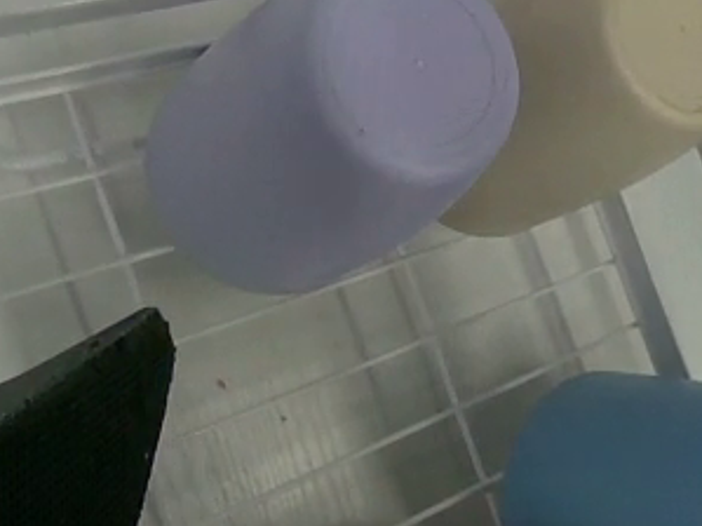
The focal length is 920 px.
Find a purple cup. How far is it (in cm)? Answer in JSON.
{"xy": [341, 123], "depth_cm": 18.4}
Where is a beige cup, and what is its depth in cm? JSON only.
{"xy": [623, 90], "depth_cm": 22.3}
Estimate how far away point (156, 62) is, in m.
0.323
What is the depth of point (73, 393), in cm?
11.2
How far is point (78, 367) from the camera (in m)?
0.114
